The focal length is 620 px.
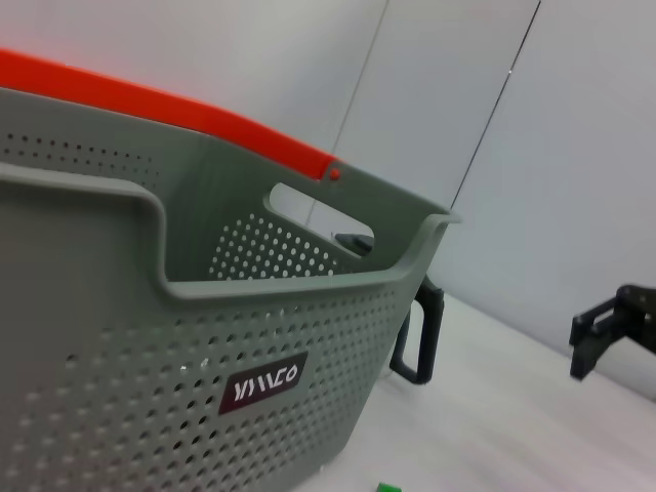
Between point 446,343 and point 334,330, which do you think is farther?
point 446,343

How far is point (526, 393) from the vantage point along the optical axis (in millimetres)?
723

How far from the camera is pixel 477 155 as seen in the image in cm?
102.9

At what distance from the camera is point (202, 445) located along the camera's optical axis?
28.3cm

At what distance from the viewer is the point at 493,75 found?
958mm

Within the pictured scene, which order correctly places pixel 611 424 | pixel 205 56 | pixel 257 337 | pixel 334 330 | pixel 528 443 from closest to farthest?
pixel 257 337
pixel 334 330
pixel 205 56
pixel 528 443
pixel 611 424

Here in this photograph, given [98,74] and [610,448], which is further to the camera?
[610,448]

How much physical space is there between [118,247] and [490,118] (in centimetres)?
90.9

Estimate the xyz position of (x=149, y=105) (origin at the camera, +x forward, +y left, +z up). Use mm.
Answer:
(487, 134, 113)

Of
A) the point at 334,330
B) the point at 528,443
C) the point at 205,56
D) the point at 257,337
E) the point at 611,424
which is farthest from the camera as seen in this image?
the point at 611,424

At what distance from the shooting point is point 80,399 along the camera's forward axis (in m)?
0.22

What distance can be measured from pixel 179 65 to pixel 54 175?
0.36m

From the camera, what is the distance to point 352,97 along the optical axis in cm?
70.3

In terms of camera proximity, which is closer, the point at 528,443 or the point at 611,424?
the point at 528,443

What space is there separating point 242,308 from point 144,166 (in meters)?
0.28

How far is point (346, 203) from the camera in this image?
1.606ft

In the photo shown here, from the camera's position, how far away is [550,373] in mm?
828

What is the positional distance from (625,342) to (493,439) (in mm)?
422

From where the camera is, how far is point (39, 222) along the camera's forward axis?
6.92 inches

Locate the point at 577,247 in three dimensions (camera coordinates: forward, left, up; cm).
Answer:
(93.9, -38.2, 0.4)

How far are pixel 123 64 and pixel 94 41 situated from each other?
0.03 metres

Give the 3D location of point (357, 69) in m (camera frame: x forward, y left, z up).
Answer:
(0.689, -0.039, 0.200)

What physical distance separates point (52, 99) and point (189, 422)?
0.882 feet
